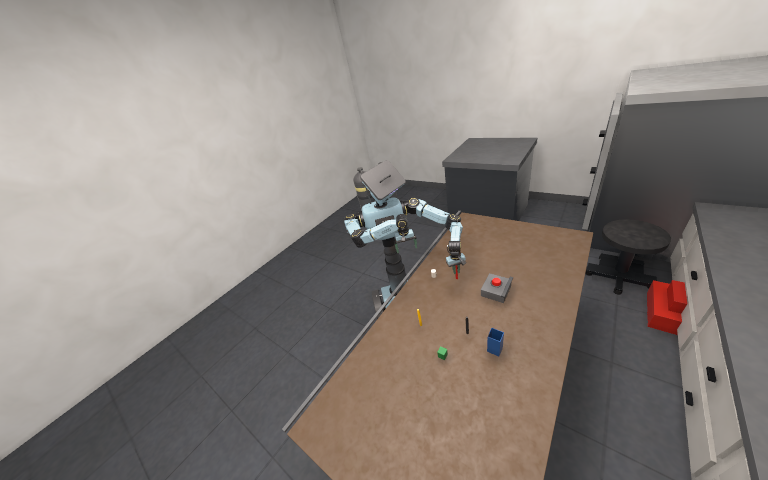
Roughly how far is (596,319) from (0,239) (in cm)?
478.3

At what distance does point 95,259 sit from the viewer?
255.6 cm

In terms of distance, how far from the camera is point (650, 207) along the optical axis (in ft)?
8.09

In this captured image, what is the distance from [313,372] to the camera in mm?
2429

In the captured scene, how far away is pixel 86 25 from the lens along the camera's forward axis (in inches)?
88.03

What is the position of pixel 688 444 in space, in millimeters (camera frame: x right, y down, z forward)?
(1708, 1147, 1542)

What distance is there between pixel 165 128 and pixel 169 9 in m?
1.09

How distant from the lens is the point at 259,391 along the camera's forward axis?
238.5 cm

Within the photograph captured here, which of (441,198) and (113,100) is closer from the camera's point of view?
(113,100)

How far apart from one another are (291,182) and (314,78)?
1.55 meters

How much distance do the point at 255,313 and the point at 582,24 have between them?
180.08 inches

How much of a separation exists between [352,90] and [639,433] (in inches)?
203.59

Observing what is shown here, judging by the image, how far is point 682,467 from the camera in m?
1.52

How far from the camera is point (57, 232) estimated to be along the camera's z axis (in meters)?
2.34

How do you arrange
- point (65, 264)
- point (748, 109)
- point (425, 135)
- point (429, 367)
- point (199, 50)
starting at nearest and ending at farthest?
1. point (429, 367)
2. point (748, 109)
3. point (65, 264)
4. point (199, 50)
5. point (425, 135)

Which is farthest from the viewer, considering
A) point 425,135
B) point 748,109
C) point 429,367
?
point 425,135

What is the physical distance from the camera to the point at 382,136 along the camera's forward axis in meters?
4.86

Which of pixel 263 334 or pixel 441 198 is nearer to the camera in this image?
pixel 263 334

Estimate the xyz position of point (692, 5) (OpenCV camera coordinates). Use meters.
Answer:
(2.569, -1.953, 2.289)

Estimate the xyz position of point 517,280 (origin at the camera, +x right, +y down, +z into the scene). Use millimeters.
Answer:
(866, 263, 1784)

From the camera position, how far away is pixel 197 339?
9.944ft

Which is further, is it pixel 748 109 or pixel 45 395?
pixel 45 395

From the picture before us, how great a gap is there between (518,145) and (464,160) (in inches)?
27.04
